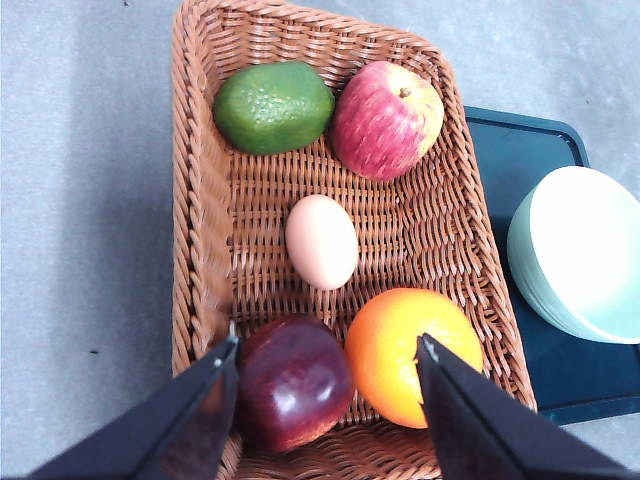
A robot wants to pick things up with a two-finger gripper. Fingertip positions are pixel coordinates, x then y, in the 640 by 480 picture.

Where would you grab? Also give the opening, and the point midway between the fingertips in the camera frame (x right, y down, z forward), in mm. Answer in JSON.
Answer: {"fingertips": [[261, 267], [360, 234]], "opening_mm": 75, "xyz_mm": [-12, 7, 295]}

